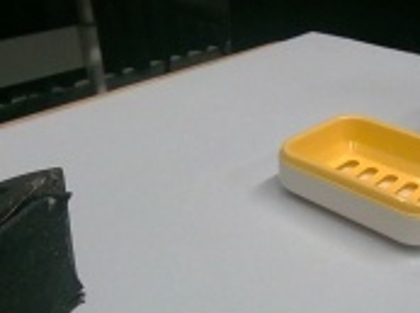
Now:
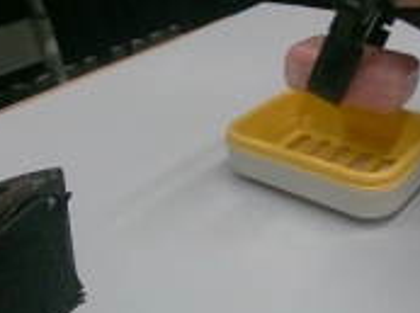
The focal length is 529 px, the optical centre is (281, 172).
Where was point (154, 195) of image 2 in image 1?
[203, 202]
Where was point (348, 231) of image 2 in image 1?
[390, 256]
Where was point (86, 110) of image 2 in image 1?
[139, 116]
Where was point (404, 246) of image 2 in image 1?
out of view
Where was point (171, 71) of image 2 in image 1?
[221, 88]
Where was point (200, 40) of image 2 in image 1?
[249, 61]
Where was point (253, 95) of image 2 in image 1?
[300, 118]
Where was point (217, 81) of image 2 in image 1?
[265, 101]
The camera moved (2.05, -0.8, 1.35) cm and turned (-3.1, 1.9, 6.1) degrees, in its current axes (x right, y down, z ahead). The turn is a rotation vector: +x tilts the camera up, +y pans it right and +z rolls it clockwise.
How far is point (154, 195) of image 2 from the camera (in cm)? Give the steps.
In image 1: (203, 202)
Lens distortion: small
Without the rotation = (203, 202) rotated by (3.1, -1.9, -6.1) degrees = (187, 183)
Disparity in x = 187 - 154 = 33 px
Pixels from centre = 187 - 281 = -94 px
Depth = (focal length × move right - pixels from centre × move ahead) / disparity = (529 × 2.05 - (-94) × 1.35) / 33 = (1084.45 - (-126.9)) / 33 = 1211.35 / 33 = 36.7 cm
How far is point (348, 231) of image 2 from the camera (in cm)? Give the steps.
In image 1: (390, 256)
Lens distortion: small
Without the rotation = (390, 256) rotated by (3.1, -1.9, -6.1) degrees = (378, 216)
Disparity in x = 378 - 348 = 30 px
Pixels from centre = 378 - 281 = 97 px
Depth = (focal length × move right - pixels from centre × move ahead) / disparity = (529 × 2.05 - 97 × 1.35) / 30 = (1084.45 - 130.95) / 30 = 953.5 / 30 = 31.8 cm
